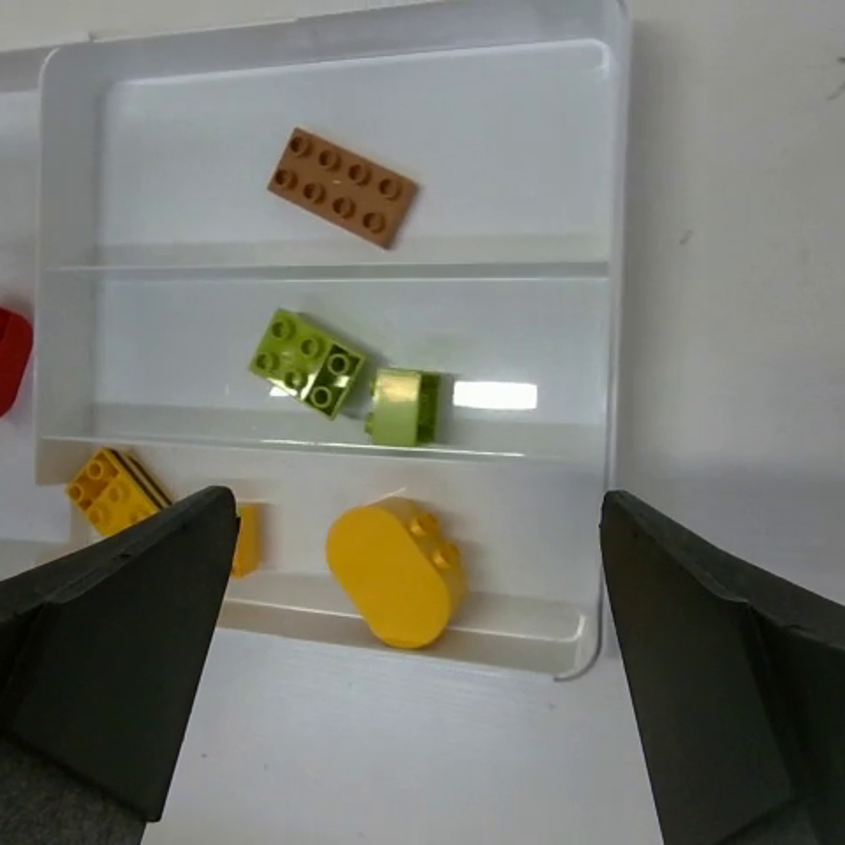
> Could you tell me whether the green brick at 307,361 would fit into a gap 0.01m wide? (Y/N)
N
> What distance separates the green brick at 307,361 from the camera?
About 0.31m
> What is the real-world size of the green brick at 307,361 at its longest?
About 0.05m
